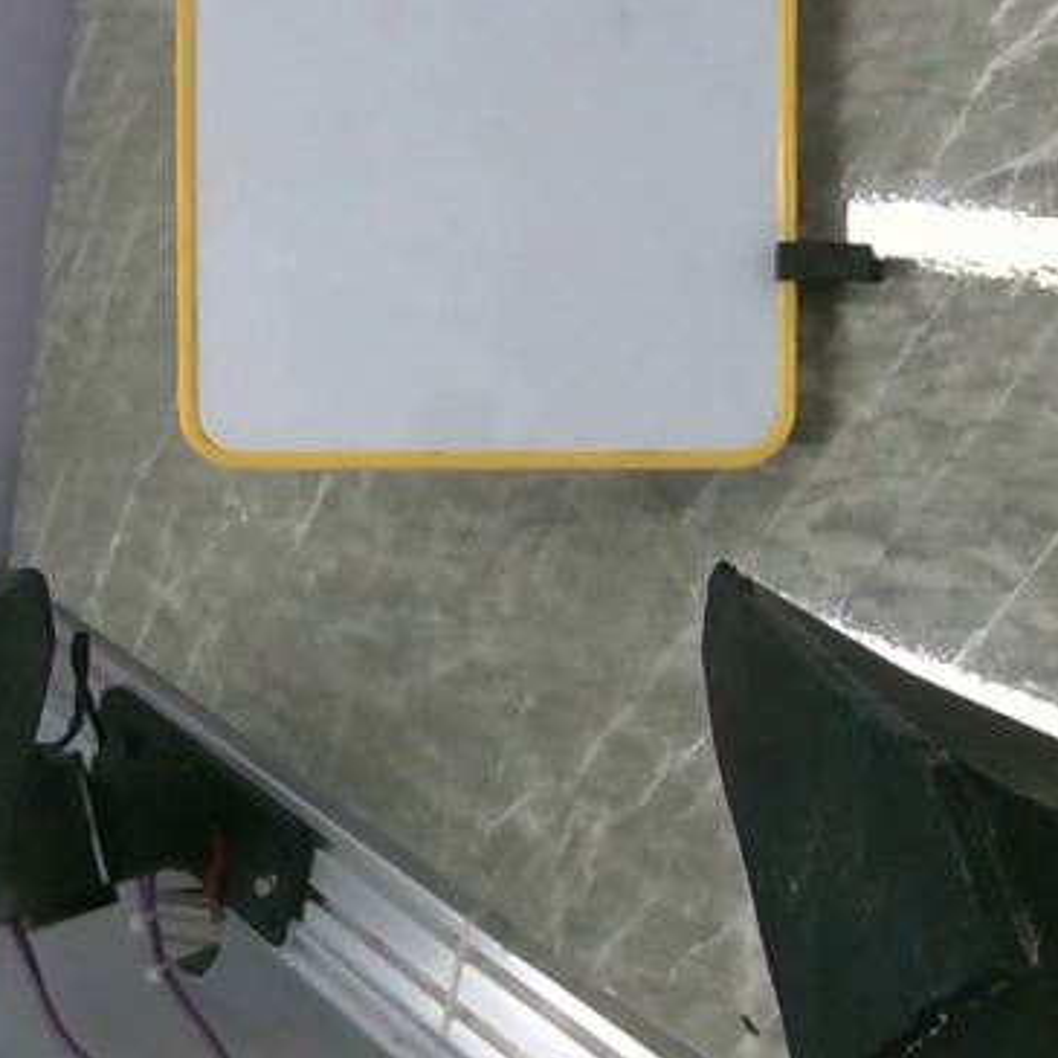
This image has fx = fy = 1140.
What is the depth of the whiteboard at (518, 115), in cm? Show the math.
Actual size ≈ 20.9 cm
Opposite edges: (178, 115), (792, 115)
Apparent size = 792 − 178 = 614 px
Distance from the camera = focal length × actual size ÷ apparent size = 1140 × 20.9 ÷ 614 = 38.8 cm
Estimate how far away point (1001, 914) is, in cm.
7.2
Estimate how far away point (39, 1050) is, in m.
0.652
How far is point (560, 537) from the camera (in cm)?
48.1
